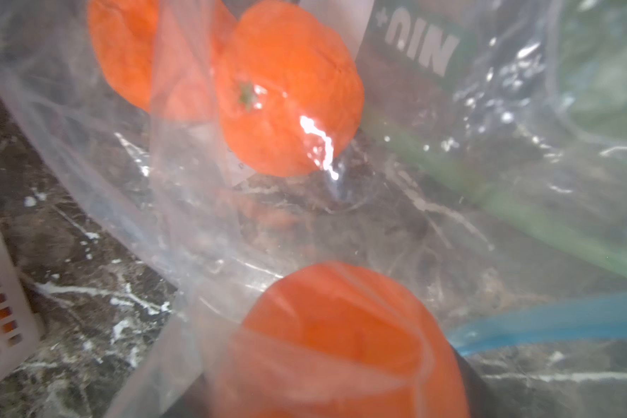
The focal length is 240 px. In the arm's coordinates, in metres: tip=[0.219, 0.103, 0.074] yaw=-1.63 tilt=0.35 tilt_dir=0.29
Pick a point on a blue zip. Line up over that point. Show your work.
Blue zip: pixel (551, 323)
Spot straight below the gripper: (352, 276)
Offset right in the image: about 0.128 m
Offset up in the image: about -0.022 m
Image right, in the arm's axes = (cos(yaw), sin(yaw)) = (cos(-1.63), sin(-1.63)) = (-0.059, -0.998)
Image up, in the arm's axes = (-sin(yaw), cos(yaw)) = (0.998, -0.059)
Move = offset right * image right + offset up * image up = 0.128 * (-0.059, -0.998) + (-0.022) * (0.998, -0.059) = (-0.030, -0.126) m
Goal = tip + move = (0.219, 0.103) + (-0.030, -0.126) = (0.189, -0.023) m
Length of the move = sqrt((-0.030)^2 + (-0.126)^2) = 0.130 m
Lined up before moving (within 0.02 m)? 0.130 >= 0.02, so no
